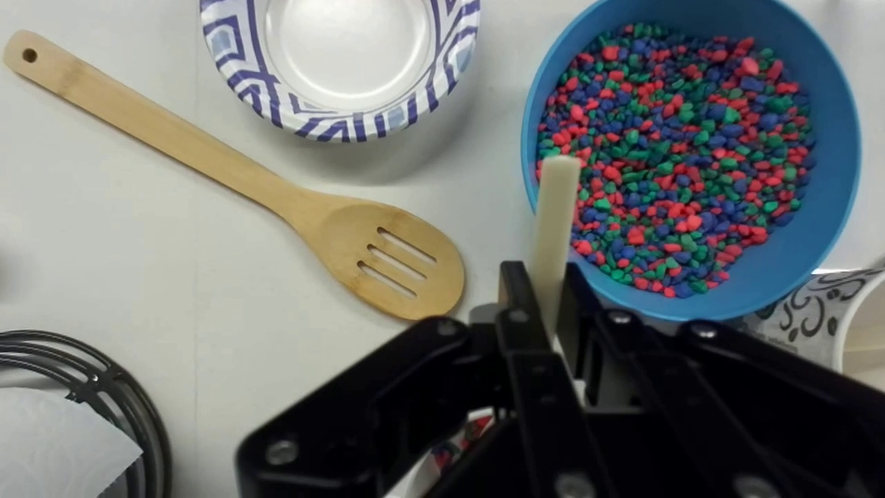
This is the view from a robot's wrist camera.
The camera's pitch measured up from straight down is 3°.
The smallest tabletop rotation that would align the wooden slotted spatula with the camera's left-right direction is 31°.
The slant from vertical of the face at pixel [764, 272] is 26°.
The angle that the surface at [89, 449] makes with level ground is 86°.
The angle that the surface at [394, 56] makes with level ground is 3°.
